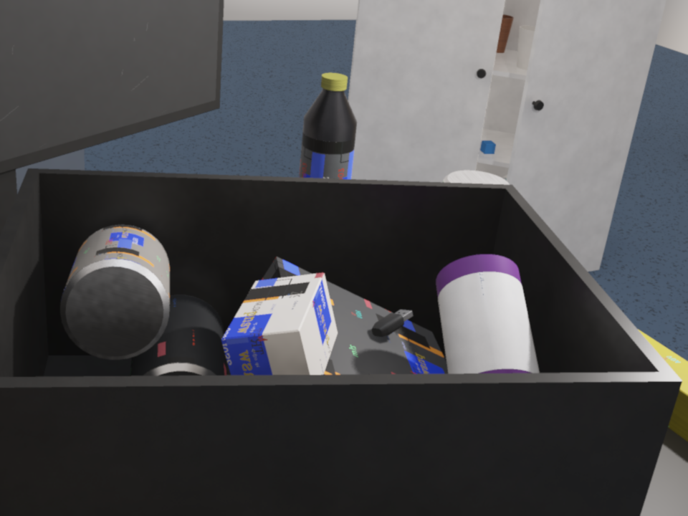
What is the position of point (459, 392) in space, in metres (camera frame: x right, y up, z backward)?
(0.063, -0.074, -0.495)

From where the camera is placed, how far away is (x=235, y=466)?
49.3 cm

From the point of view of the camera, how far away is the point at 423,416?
1.635 ft

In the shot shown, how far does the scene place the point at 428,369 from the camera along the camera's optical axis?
681 mm

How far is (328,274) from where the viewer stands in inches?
30.74

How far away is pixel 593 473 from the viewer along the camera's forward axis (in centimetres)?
53.8

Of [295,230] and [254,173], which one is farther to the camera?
[254,173]

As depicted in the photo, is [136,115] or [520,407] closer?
[520,407]

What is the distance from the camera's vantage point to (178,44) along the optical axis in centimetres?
95.0

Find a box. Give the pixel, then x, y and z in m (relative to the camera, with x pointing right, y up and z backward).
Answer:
[282, 328], at (-0.035, -0.041, -0.521)

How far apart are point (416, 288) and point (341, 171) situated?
305mm

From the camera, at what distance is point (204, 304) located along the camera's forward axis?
0.740 metres

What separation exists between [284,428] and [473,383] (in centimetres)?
10.6

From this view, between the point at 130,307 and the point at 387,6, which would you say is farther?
the point at 387,6

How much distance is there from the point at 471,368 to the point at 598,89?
199.5 cm

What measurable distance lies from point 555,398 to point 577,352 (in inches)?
5.15

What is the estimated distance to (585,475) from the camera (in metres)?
0.538

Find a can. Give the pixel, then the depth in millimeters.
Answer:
[117, 293], 622 millimeters

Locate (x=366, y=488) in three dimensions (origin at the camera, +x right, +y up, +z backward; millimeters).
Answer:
(13, -131, -515)
